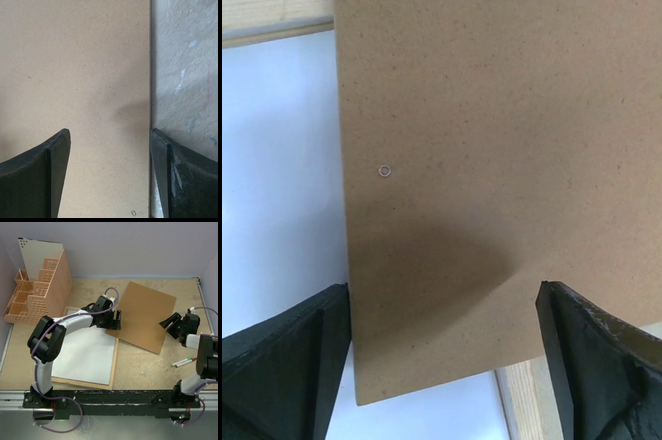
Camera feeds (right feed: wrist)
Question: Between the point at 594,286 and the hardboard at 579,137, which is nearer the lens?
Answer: the hardboard at 579,137

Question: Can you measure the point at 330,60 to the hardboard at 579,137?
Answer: 104 millimeters

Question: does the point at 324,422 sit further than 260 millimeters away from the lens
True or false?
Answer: false

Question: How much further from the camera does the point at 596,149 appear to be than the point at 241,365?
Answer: 94 millimeters

